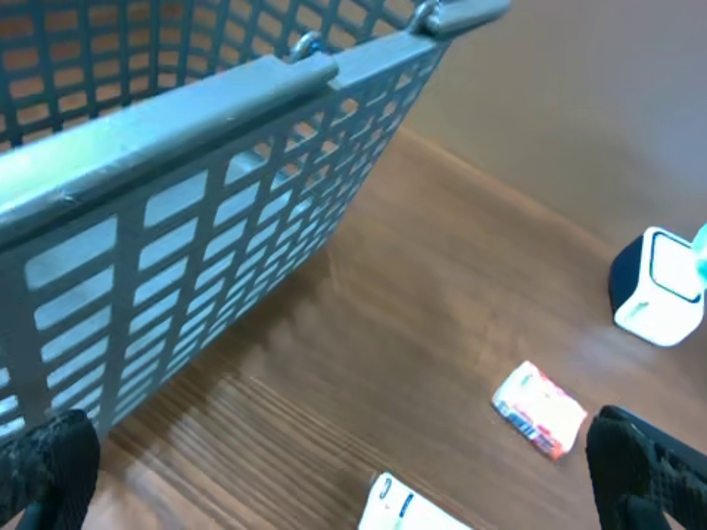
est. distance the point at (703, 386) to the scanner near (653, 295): 5in.
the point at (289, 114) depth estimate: 6in.
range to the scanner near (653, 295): 22in.
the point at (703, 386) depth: 23in.
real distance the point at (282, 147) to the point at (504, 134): 23in.
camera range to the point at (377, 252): 21in.
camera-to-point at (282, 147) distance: 7in.
